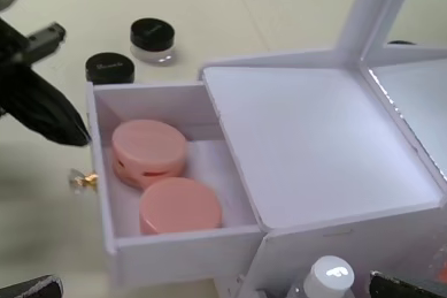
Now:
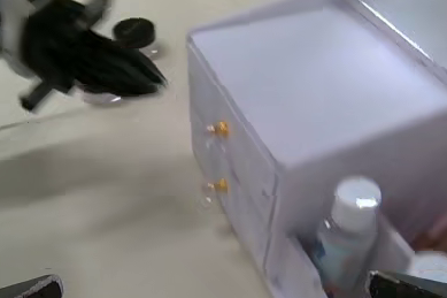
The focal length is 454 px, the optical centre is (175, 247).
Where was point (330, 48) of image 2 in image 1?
[335, 115]
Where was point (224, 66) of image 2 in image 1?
[231, 110]
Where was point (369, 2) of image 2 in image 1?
[377, 75]
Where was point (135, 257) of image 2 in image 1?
[106, 272]
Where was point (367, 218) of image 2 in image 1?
[336, 295]
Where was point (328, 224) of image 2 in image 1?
[297, 291]
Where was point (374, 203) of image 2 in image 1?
[345, 284]
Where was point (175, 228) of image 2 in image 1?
hidden
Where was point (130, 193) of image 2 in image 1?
hidden
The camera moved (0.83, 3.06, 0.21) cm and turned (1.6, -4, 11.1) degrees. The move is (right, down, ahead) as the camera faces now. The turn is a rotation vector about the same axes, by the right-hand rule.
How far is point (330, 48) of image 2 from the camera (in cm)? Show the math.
Same point in image 1: (335, 115)
Lens distortion: small
Corrected for the turn = (335, 115) rotated by (-1.6, 4, -11.1) degrees = (342, 94)
Disparity in y = 94 - 48 = 46 px
Pixels from centre = 94 - 247 = -153 px
Depth = (focal length * move down - pixels from centre * move ahead) / disparity = (454 * 3.06 - (-153) * 0.21) / 46 = (1389.24 - (-32.13)) / 46 = 1421.37 / 46 = 30.9 cm
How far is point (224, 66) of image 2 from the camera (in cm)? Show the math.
Same point in image 1: (231, 110)
Lens distortion: small
Corrected for the turn = (231, 110) rotated by (-1.6, 4, -11.1) degrees = (236, 111)
Disparity in y = 111 - 66 = 45 px
Pixels from centre = 111 - 247 = -136 px
Depth = (focal length * move down - pixels from centre * move ahead) / disparity = (454 * 3.06 - (-136) * 0.21) / 45 = (1389.24 - (-28.56)) / 45 = 1417.8 / 45 = 31.5 cm
